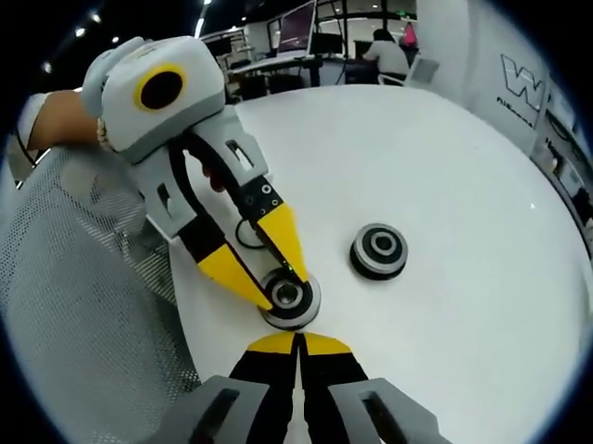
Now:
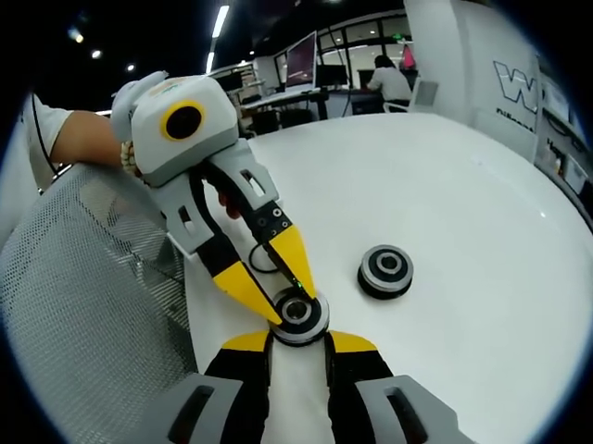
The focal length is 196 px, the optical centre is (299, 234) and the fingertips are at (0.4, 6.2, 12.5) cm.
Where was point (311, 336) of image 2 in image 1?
[302, 321]
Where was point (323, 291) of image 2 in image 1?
[315, 274]
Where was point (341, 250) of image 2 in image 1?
[333, 225]
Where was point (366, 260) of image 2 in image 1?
[360, 238]
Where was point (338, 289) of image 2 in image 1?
[330, 266]
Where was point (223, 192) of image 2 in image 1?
[207, 164]
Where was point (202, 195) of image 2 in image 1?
[183, 170]
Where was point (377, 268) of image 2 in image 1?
[371, 248]
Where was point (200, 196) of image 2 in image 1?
[181, 171]
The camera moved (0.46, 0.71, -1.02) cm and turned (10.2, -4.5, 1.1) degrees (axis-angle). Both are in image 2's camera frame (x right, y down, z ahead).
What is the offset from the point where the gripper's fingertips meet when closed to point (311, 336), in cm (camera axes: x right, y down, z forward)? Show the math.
In image 1: (302, 321)
Lens distortion: too large to triangulate
Depth ≈ 10.9 cm
Right of the camera ≈ 0.8 cm
Down from the camera ≈ 6.3 cm
From the fingertips = (right, down, depth) − fingertips = (0.8, 6.3, 10.9) − (0.4, 6.2, 12.5) = (0.4, 0.1, -1.6) cm
Between the fingers? yes
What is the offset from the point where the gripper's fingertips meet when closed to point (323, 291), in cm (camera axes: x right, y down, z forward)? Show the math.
In image 1: (315, 274)
Lens distortion: too large to triangulate
Depth ≈ 14.9 cm
Right of the camera ≈ 2.0 cm
Down from the camera ≈ 4.5 cm
From the fingertips = (right, down, depth) − fingertips = (2.0, 4.5, 14.9) − (0.4, 6.2, 12.5) = (1.6, -1.7, 2.4) cm
Between the fingers? no
